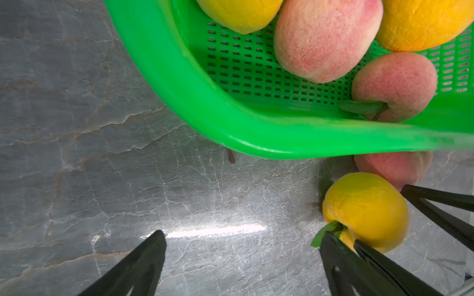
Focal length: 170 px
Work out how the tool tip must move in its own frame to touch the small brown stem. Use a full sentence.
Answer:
To bring the fingertips to the small brown stem, the gripper must move 0.8 cm to the left, 0.8 cm up and 7.5 cm forward.
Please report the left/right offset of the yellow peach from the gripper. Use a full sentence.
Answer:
The horizontal offset in the image from the tool tip to the yellow peach is 11.7 cm to the right.
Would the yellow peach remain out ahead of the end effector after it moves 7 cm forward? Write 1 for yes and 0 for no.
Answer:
0
